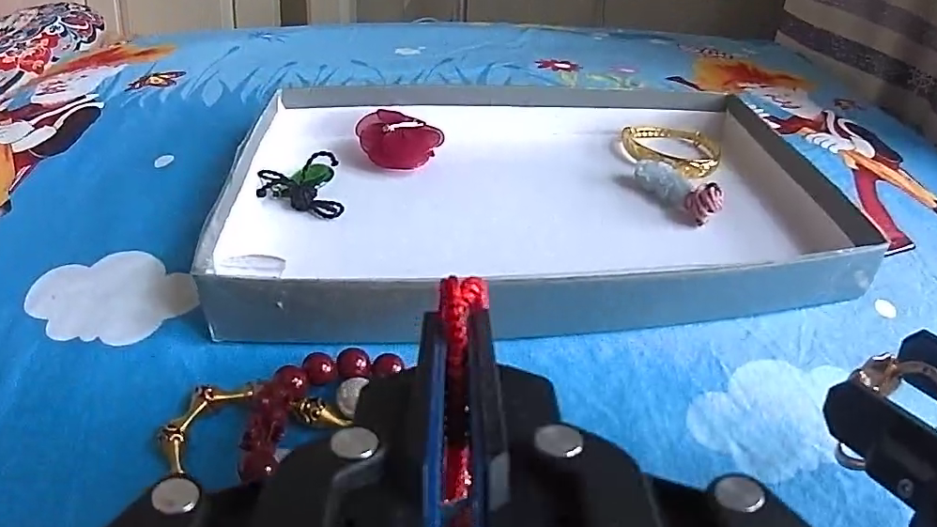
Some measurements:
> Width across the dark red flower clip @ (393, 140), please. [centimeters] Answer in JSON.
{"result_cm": 4.4}
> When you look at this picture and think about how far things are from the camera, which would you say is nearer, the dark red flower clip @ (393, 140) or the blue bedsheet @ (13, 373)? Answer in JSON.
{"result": "blue bedsheet"}
